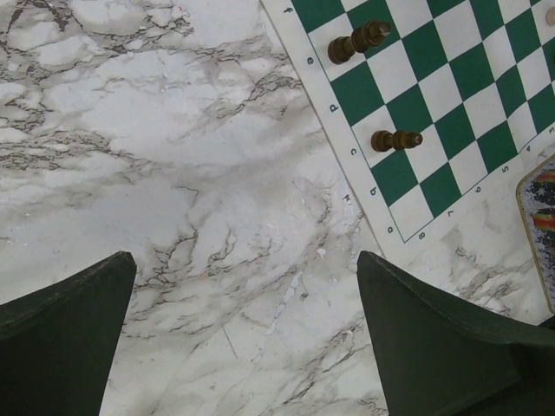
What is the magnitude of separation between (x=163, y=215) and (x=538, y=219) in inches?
13.79

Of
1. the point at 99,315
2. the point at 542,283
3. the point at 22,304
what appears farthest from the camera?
the point at 542,283

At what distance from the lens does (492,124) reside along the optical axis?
0.348m

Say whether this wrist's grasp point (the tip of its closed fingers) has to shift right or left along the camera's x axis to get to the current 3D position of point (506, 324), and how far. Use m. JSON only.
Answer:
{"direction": "right", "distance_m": 0.061}

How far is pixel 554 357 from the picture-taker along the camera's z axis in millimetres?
51

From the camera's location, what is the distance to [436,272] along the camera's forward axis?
346mm

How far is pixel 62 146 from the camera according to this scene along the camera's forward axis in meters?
0.216

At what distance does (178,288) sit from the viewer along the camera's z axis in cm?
25.3

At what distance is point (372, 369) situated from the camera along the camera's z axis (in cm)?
33.1

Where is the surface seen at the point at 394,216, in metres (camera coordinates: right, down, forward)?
(0.097, 0.007, 0.317)

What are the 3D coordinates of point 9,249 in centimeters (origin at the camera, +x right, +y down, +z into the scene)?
(-15.6, 2.4, 21.1)

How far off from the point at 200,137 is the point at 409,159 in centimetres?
17.5

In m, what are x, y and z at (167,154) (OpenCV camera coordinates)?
(-0.071, -0.034, 0.240)

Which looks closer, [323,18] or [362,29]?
[362,29]

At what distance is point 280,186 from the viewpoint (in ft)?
0.899

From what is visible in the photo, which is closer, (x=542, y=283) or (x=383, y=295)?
(x=383, y=295)

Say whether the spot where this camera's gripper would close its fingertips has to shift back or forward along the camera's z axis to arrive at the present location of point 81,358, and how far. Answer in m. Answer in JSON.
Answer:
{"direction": "back", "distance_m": 0.047}

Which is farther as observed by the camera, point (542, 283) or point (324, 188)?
point (542, 283)

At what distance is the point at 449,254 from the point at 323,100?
0.188 meters

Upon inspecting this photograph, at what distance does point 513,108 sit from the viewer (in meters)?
0.357

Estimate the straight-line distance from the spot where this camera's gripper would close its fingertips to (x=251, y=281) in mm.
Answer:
130

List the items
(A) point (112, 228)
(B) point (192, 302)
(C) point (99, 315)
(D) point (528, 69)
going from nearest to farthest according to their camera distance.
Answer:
(C) point (99, 315) < (A) point (112, 228) < (B) point (192, 302) < (D) point (528, 69)

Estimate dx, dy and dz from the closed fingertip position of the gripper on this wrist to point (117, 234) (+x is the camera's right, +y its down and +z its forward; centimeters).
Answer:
(-8.9, -0.4, 8.5)

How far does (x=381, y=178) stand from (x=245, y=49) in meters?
0.145

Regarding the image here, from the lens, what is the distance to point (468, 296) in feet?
1.208

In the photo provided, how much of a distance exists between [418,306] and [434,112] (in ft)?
0.882

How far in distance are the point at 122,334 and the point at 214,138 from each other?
0.471 ft
